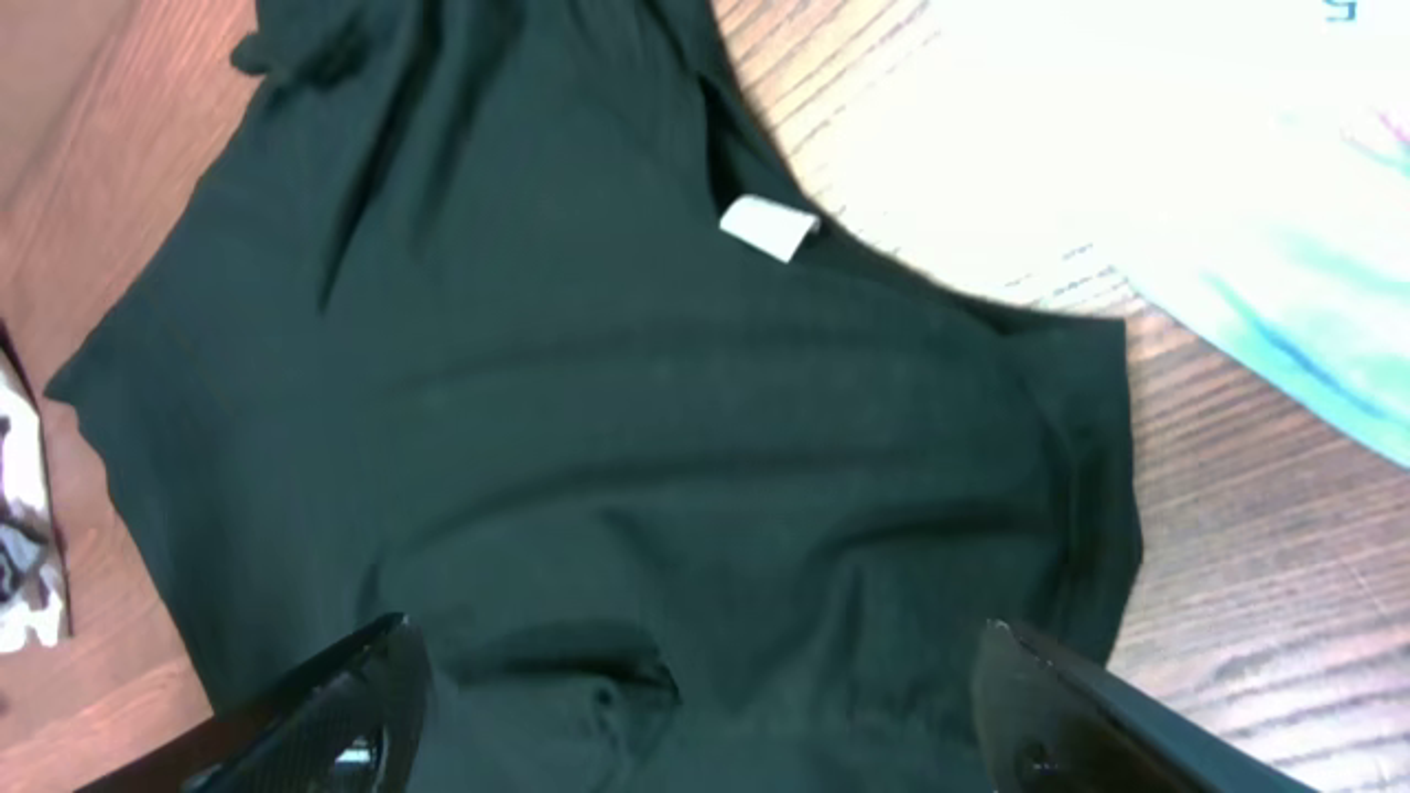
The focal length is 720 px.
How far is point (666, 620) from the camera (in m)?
0.288
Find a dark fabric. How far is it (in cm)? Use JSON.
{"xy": [472, 404], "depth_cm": 33.1}
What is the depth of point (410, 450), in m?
0.352
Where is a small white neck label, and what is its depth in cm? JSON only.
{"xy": [761, 221], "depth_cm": 26.2}
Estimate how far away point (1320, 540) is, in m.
0.203
